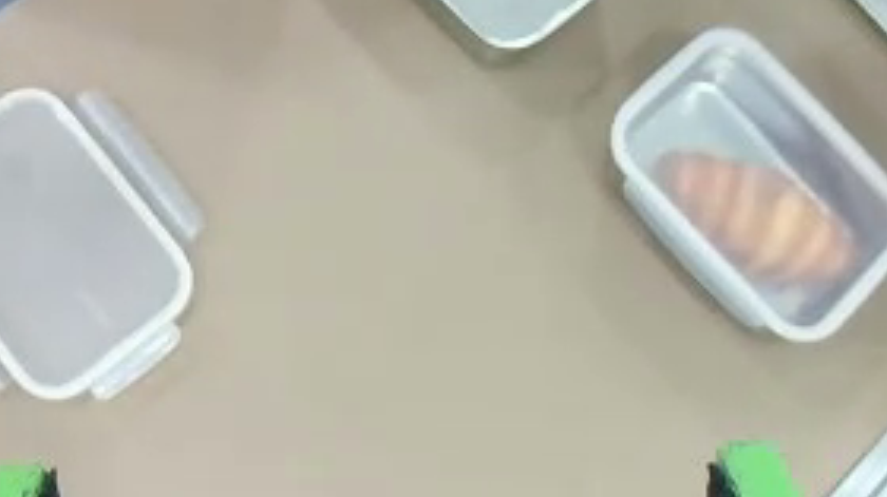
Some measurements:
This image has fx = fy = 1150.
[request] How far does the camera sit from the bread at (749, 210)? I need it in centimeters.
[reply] 70.4 centimeters
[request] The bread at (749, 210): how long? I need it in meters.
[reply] 0.130 meters
